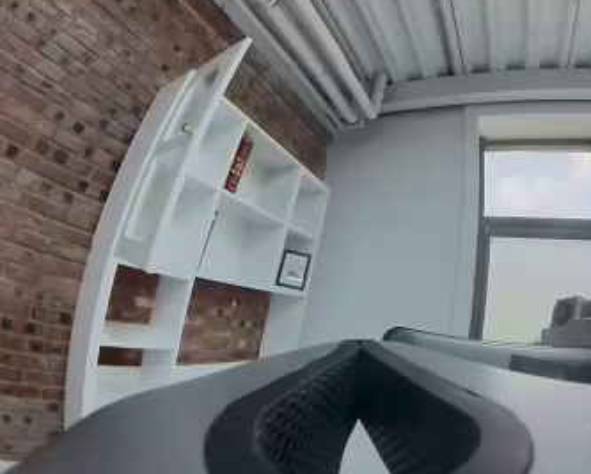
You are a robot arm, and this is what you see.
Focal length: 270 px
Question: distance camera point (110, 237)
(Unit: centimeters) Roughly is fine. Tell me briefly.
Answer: The estimated depth of point (110, 237) from the camera is 75 cm.

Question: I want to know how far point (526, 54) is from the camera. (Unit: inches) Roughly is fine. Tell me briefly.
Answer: The depth of point (526, 54) is 41 in.

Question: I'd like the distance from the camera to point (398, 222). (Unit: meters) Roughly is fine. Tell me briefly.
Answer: From where the picture was taken, point (398, 222) is about 1.59 m away.

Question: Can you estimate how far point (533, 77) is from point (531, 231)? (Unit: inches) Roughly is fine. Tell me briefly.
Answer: The straight-line distance between point (531, 231) and point (533, 77) is 41 in.

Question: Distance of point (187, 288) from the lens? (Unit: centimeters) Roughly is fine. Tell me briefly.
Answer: Looking through the camera, point (187, 288) is about 94 cm away.

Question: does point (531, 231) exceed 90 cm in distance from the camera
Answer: Yes.

